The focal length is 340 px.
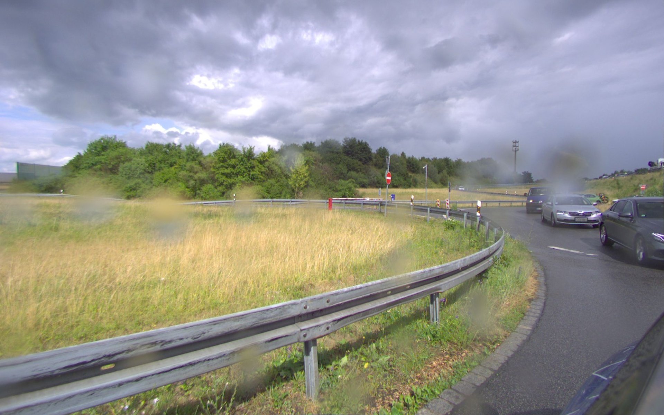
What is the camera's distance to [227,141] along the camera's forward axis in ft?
198

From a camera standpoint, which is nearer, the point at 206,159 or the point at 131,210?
the point at 131,210

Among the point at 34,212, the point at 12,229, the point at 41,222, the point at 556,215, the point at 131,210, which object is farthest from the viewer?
the point at 131,210

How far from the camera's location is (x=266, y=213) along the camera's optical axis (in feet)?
86.3

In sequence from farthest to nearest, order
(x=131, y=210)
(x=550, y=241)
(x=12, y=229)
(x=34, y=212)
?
(x=131, y=210) > (x=34, y=212) > (x=12, y=229) > (x=550, y=241)

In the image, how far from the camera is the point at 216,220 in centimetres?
2289

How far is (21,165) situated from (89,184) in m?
34.0

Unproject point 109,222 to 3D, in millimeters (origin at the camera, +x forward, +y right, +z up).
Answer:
(21373, -13596, -1163)

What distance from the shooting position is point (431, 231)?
49.2 ft

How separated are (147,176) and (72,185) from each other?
16.2 m

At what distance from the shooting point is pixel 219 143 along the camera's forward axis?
2363 inches

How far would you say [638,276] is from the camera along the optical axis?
259 inches

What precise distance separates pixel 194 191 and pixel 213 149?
6.99 meters

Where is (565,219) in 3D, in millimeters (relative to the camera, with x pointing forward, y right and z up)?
(14926, 10360, -661)

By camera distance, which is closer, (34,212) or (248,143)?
(34,212)

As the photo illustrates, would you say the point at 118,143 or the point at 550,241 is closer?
the point at 550,241

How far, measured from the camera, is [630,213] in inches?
338

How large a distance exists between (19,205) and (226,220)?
55.3ft

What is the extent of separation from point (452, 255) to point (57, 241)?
626 inches

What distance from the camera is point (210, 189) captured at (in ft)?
169

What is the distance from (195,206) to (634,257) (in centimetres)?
2930

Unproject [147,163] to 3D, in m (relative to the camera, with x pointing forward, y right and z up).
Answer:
(57.43, -30.11, 6.43)

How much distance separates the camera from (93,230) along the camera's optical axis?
1828cm
